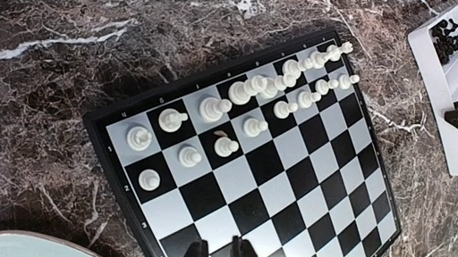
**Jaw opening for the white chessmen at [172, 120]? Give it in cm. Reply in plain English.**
The white chessmen at [172, 120] measures 2 cm across.

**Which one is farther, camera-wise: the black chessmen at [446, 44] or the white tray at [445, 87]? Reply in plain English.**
Of the black chessmen at [446, 44] and the white tray at [445, 87], the one farther from the camera is the black chessmen.

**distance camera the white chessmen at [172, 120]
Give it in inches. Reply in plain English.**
In camera coordinates, the white chessmen at [172, 120] has a depth of 9 in.

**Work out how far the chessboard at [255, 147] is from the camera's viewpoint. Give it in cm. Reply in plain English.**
Along the camera's viewing axis, the chessboard at [255, 147] is 26 cm out.

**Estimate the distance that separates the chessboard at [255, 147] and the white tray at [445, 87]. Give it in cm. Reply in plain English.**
The actual distance between the chessboard at [255, 147] and the white tray at [445, 87] is close to 35 cm.

